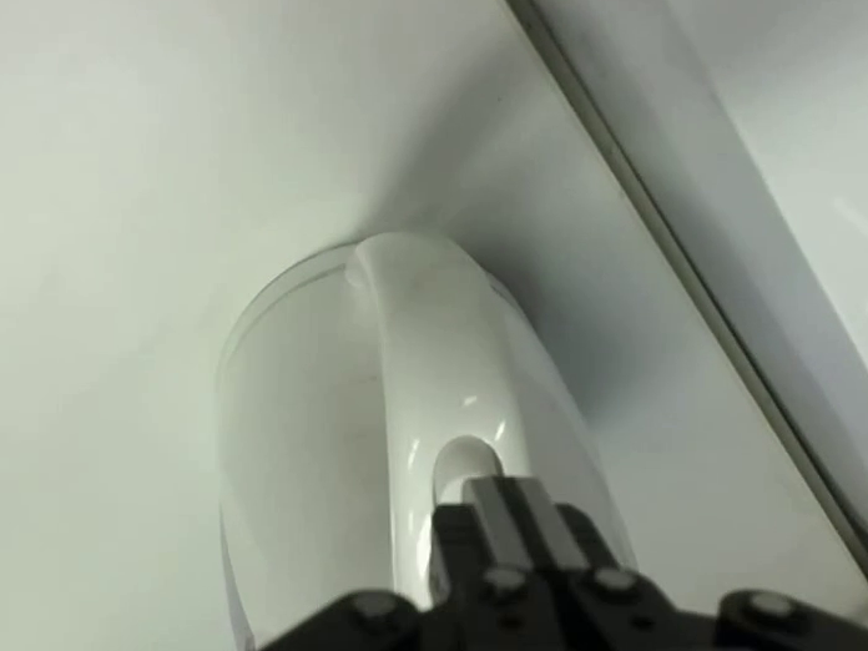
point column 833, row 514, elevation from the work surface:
0.016 metres
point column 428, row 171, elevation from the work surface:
0.000 metres
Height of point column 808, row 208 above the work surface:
0.155 metres
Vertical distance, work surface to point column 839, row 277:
0.156 metres
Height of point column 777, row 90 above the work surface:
0.154 metres
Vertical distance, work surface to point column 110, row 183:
0.000 metres
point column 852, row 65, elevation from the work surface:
0.154 metres
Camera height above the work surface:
0.413 metres
